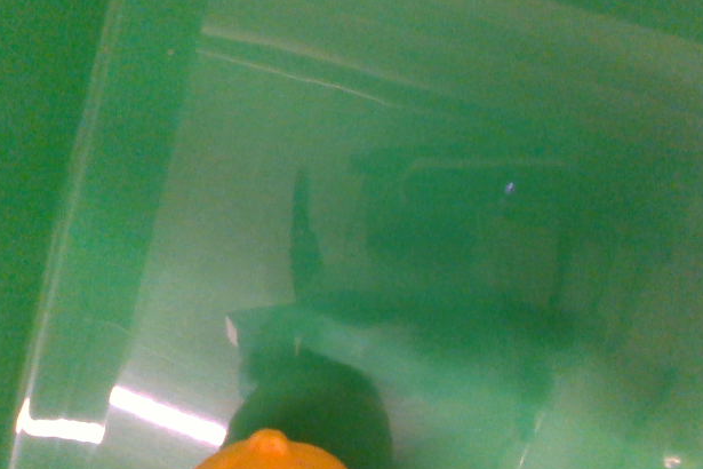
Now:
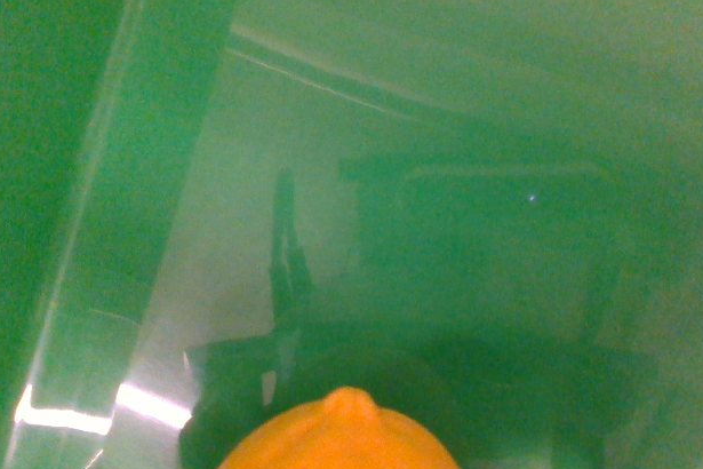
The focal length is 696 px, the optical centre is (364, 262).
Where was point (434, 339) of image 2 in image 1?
[351, 381]
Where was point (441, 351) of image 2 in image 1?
[357, 391]
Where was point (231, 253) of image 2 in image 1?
[187, 309]
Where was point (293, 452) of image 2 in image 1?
out of view
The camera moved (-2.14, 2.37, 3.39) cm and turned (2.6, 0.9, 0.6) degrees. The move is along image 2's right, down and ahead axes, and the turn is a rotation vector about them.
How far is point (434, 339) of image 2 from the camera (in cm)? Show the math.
Match in image 1: (351, 381)
Lens distortion: small
Corrected for the turn = (351, 381) rotated by (-2.6, -0.9, -0.6) degrees = (341, 414)
Disparity in x = 341 − 434 = -93 px
Pixels from centre = 341 − 364 = -23 px
Depth = (focal length × move right − pixels from centre × move ahead) ÷ disparity = (696 × (-2.14) − (-23) × 3.39) ÷ (-93) = (-1489.44 − (-77.97)) ÷ (-93) = -1411.47 ÷ (-93) = 15.2 cm
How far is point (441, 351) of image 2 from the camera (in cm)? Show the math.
Match in image 1: (357, 391)
Lens distortion: small
Corrected for the turn = (357, 391) rotated by (-2.6, -0.9, -0.6) degrees = (347, 424)
Disparity in x = 347 − 441 = -94 px
Pixels from centre = 347 − 364 = -17 px
Depth = (focal length × move right − pixels from centre × move ahead) ÷ disparity = (696 × (-2.14) − (-17) × 3.39) ÷ (-94) = (-1489.44 − (-57.63)) ÷ (-94) = -1431.81 ÷ (-94) = 15.2 cm
